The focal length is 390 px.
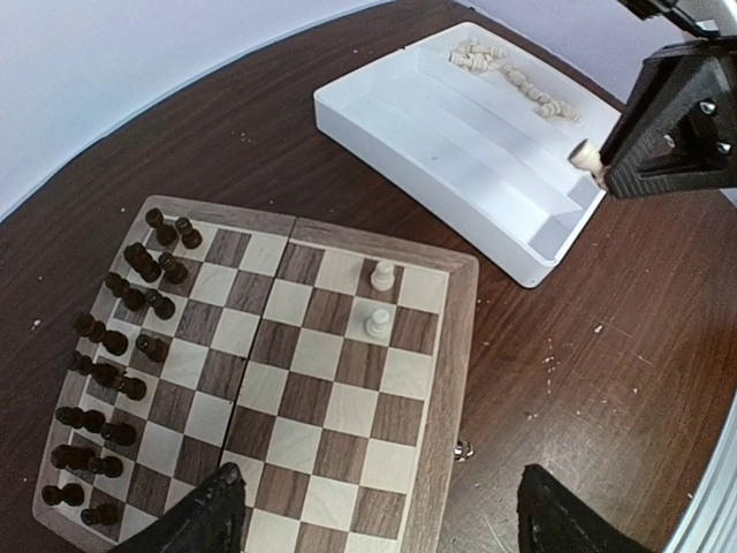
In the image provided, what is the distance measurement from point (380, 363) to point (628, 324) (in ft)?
0.757

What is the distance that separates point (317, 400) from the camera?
9.28 inches

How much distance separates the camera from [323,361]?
24.6 cm

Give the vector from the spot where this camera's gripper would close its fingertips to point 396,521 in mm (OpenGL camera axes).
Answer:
(9, -89, -114)

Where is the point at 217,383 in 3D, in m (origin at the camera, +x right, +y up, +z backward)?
(-0.107, -0.062, -0.234)

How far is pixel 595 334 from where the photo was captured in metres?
0.295

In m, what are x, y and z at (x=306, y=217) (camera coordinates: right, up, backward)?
(-0.062, 0.060, -0.323)

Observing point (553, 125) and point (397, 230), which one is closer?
point (397, 230)

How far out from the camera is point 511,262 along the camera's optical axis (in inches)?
11.67

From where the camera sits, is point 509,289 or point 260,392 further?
point 509,289

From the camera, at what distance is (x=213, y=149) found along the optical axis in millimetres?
352

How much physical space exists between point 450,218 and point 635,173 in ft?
0.579

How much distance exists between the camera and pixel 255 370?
240 millimetres

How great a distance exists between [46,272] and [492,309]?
1.363 ft

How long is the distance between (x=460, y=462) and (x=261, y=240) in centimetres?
21.6

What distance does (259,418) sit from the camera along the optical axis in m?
0.227

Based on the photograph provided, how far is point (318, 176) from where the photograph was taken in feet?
1.123

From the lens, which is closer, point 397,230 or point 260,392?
point 260,392

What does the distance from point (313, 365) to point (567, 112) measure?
0.405m

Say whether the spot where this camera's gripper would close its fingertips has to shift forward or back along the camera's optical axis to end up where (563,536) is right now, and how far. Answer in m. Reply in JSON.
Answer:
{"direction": "back", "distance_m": 0.030}

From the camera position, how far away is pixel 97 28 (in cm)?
27.8

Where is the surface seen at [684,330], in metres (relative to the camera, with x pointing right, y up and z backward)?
(0.303, -0.042, -0.303)

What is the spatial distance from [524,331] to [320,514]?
0.202 metres

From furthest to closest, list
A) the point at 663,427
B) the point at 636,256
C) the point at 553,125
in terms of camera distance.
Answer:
the point at 553,125 > the point at 636,256 > the point at 663,427

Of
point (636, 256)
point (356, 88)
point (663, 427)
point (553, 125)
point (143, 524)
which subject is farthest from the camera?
point (553, 125)

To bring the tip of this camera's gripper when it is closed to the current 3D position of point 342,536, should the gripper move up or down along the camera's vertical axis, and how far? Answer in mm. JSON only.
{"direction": "down", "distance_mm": 97}

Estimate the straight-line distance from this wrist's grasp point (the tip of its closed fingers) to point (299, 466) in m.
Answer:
0.145
